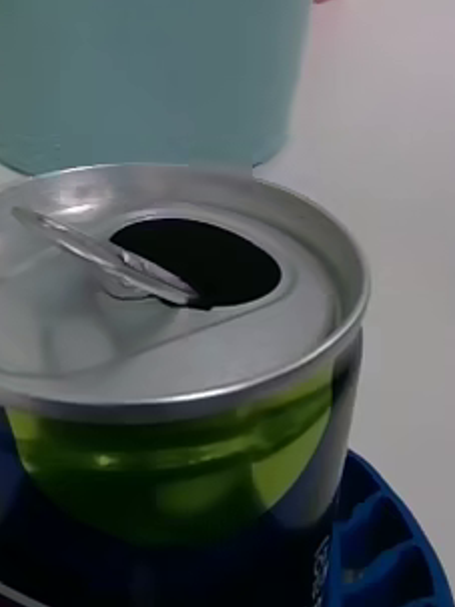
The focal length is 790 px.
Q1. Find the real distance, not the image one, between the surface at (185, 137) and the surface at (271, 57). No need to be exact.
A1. ~2 inches

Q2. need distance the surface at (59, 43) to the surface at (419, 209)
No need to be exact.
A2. ~6 inches

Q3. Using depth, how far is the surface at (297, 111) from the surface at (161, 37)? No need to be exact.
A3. ~5 inches

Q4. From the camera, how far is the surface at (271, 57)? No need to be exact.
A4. ~12 inches

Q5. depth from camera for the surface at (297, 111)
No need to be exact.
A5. ~15 inches

